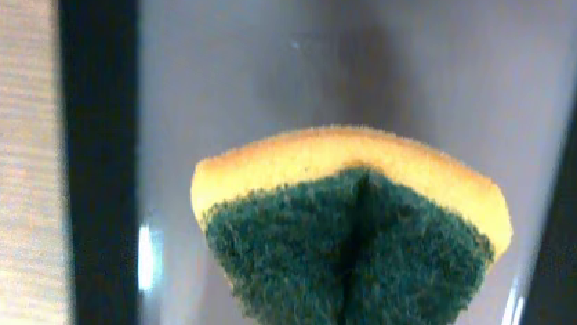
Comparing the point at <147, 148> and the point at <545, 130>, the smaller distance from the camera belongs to the point at <545, 130>.
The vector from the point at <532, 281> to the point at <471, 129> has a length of 7.2 centimetres.
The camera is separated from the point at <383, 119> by 17.7 centimetres.
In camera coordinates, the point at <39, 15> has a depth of 19.4 centimetres.
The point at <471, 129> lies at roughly 17.1 centimetres from the camera.
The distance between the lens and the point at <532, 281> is 17.9 centimetres.
